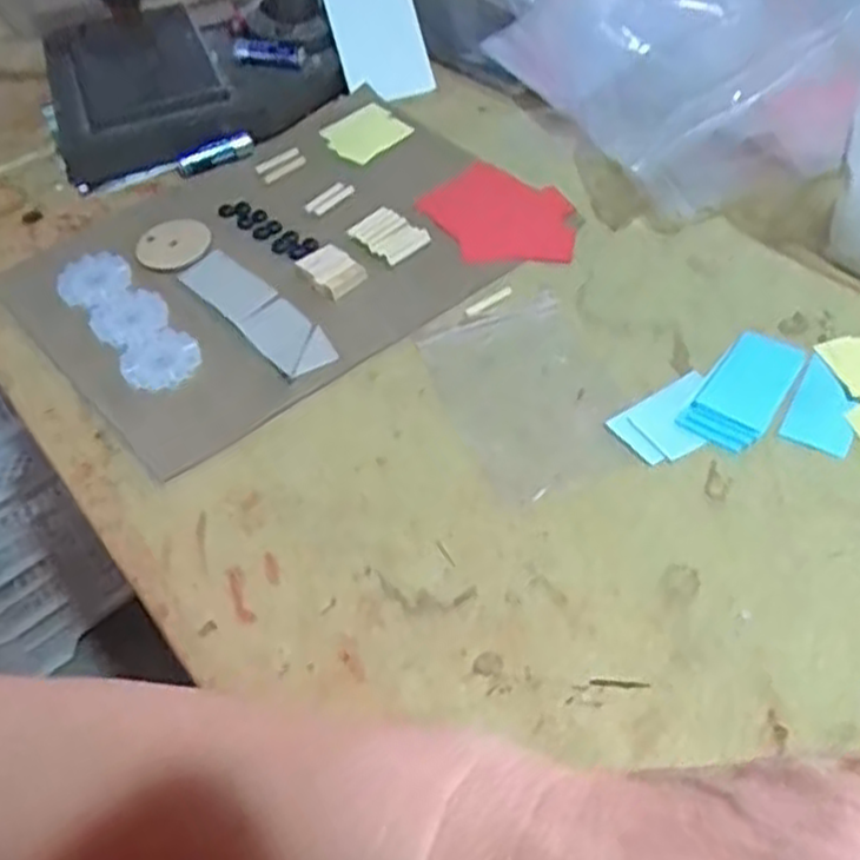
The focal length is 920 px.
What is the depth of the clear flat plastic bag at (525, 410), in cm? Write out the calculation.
Edge pixels: (464, 319), (541, 497)
Physical size ≈ 9.3 cm
Size in pixels = √((541 − 464)² + (497 − 319)²) = 194 px
Depth = focal length × physical size ÷ size in pixels = 920 × 9.3 ÷ 194 = 44.1 cm
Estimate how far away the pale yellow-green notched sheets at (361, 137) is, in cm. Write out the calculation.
Edge pixels: (320, 134), (414, 129)
Physical size ≈ 6.2 cm
Size in pixels = √((414 − 320)² + (134 − 129)²) = 94 px
Depth = focal length × physical size ÷ size in pixels = 920 × 6.2 ÷ 94 = 60.7 cm
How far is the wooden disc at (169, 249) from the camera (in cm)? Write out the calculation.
Edge pixels: (136, 258), (211, 233)
Physical size ≈ 4.6 cm
Size in pixels = √((211 − 136)² + (258 − 233)²) = 79 px
Depth = focal length × physical size ÷ size in pixels = 920 × 4.6 ÷ 79 = 53.6 cm
